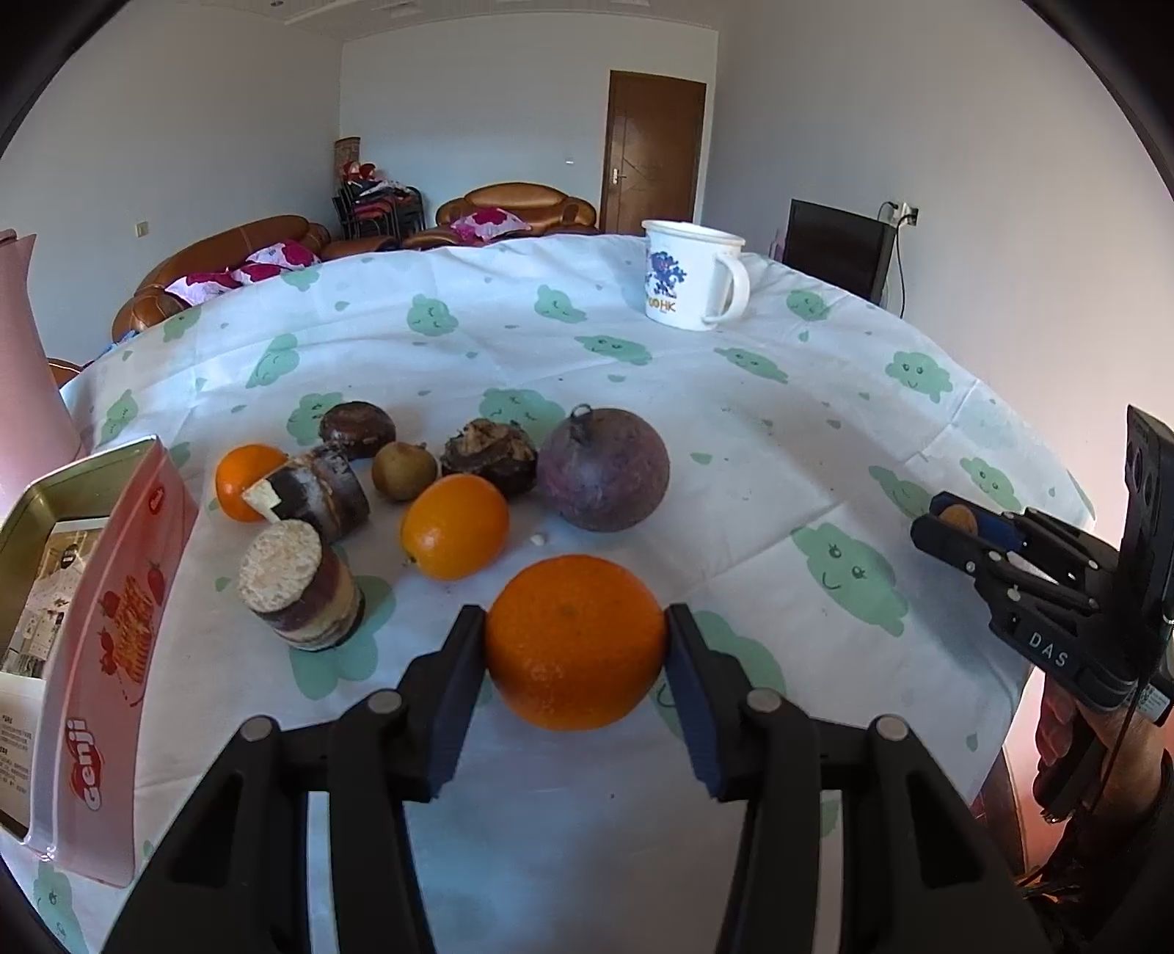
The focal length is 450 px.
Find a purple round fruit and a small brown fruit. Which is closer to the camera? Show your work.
Purple round fruit: pixel (604, 470), depth ≈ 15.5 cm
Small brown fruit: pixel (404, 470), depth ≈ 17.8 cm
Depths: 15.5 < 17.8
Closer: purple round fruit
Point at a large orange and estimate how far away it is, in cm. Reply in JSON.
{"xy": [577, 646], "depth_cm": 9.6}
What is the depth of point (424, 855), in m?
0.085
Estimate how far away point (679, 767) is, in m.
0.110
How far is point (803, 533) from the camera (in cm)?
18.7
